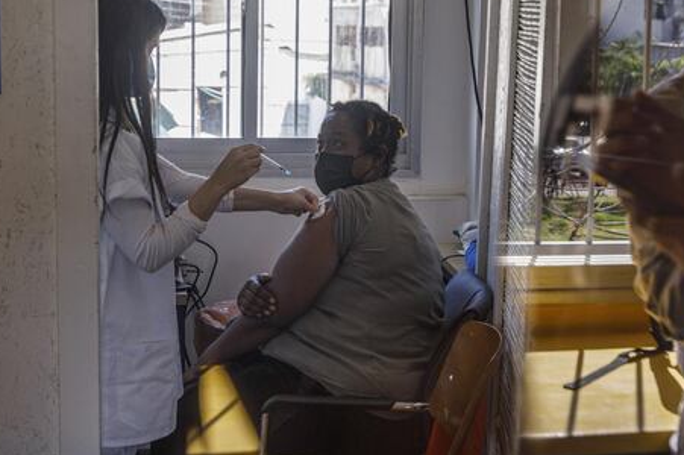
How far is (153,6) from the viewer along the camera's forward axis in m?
2.18

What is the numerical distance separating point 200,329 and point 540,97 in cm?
205

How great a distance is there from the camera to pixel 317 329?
253 centimetres

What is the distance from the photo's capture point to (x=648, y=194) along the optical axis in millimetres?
841

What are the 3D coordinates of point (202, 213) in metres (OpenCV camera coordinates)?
(-0.27, -0.03, 2.18)

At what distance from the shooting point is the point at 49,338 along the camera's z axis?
6.66 feet

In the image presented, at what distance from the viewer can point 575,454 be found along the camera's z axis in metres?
1.04

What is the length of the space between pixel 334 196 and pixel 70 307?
724 millimetres

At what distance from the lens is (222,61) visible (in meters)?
3.54

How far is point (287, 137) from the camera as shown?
11.8 feet

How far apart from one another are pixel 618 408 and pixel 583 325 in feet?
0.28

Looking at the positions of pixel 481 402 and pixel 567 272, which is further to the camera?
pixel 481 402

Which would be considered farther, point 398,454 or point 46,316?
point 398,454

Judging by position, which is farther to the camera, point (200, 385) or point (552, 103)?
point (200, 385)

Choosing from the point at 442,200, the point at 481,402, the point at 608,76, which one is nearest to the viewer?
the point at 608,76

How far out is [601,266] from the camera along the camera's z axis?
96cm

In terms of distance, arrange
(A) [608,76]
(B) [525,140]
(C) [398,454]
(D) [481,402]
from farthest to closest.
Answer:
(C) [398,454]
(D) [481,402]
(B) [525,140]
(A) [608,76]

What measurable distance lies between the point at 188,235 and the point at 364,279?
0.52m

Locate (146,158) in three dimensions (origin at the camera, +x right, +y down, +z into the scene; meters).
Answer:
(-0.38, -0.14, 2.18)

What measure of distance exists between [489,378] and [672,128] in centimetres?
106

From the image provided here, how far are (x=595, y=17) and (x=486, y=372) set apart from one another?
1.00 metres

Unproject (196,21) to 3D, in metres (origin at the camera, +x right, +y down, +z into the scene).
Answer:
(-0.47, -0.66, 3.55)

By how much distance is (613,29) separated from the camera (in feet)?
2.98
